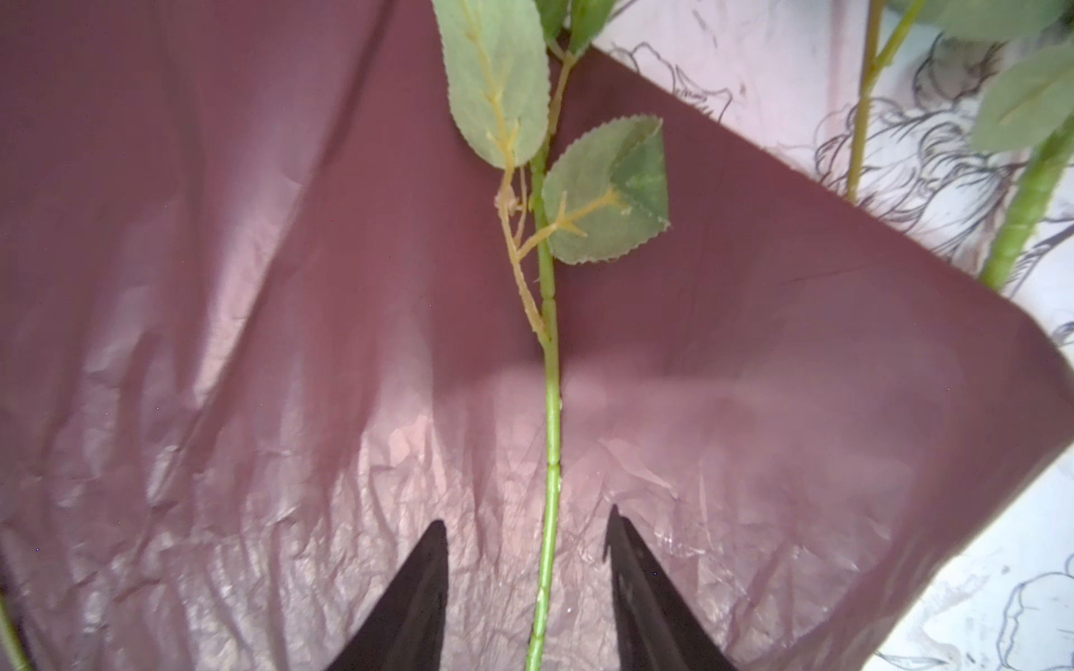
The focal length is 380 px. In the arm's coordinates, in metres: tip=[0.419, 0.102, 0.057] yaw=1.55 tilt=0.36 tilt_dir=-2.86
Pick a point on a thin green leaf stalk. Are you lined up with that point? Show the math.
Thin green leaf stalk: pixel (546, 267)
Where the gripper would land: (536, 458)
Error right in the image ~ 0.003 m
Error up in the image ~ 0.064 m
Image right, in the arm's axes = (cos(yaw), sin(yaw)) = (cos(1.55), sin(1.55)) = (0.021, 1.000)
Image up, in the arm's axes = (-sin(yaw), cos(yaw)) = (-1.000, 0.021)
Move = error right * image right + error up * image up = 0.003 * (0.021, 1.000) + 0.064 * (-1.000, 0.021) = (-0.064, 0.004) m
New position = tip + move = (0.419, 0.102) + (-0.064, 0.004) = (0.355, 0.106) m
Distance to move = sqrt((-0.064)**2 + 0.004**2) = 0.064 m
Lined up (within 0.02 m)? 0.064 >= 0.02, so no
